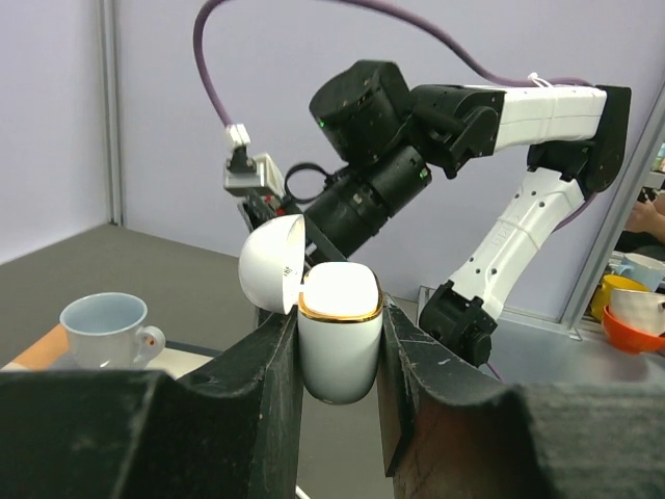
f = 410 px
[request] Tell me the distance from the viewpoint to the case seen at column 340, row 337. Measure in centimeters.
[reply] 11 cm.
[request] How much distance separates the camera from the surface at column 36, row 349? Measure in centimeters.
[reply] Depth: 49 cm.
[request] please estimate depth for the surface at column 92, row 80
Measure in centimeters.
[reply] About 81 cm from the camera.
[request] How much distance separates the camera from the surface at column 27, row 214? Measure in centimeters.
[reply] Looks like 74 cm.
